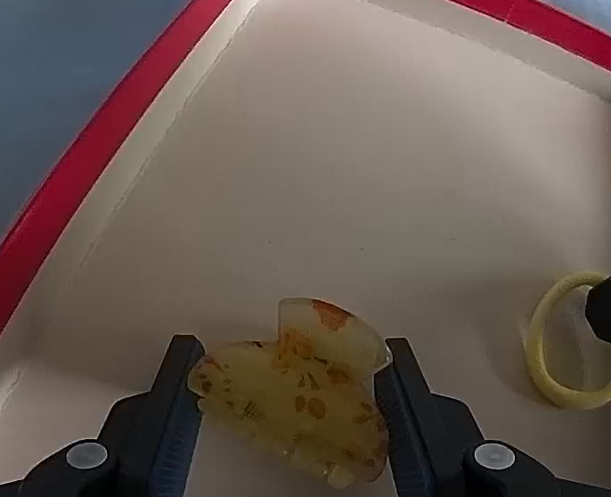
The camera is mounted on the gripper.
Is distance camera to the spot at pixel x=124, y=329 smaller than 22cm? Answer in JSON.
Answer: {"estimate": true}
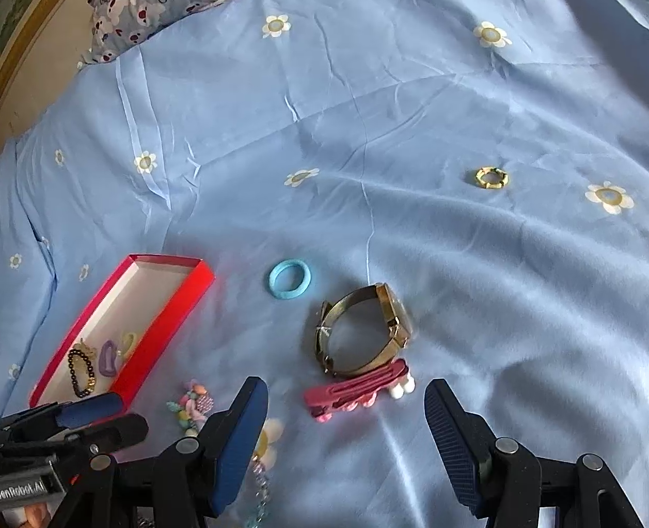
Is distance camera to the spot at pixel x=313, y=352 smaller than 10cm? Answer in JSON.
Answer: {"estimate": false}
